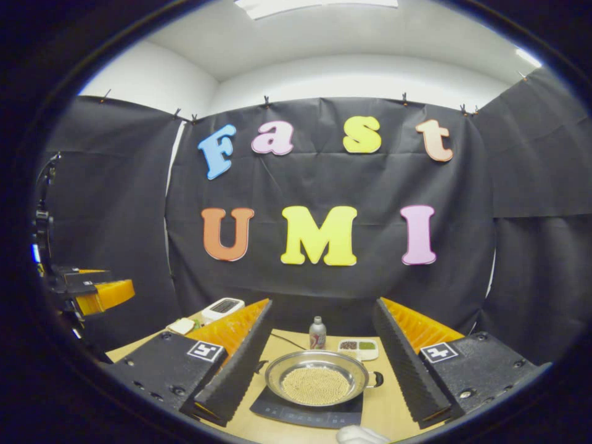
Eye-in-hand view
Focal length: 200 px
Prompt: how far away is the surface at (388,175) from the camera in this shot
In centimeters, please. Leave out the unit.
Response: 81.1

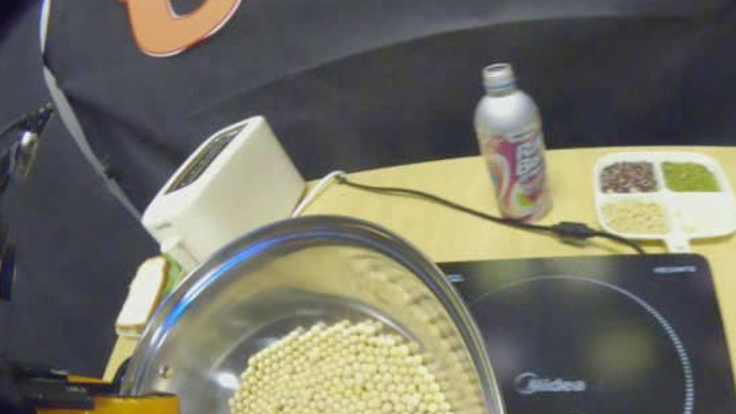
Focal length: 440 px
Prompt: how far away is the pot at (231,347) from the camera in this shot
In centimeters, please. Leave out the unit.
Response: 27.0

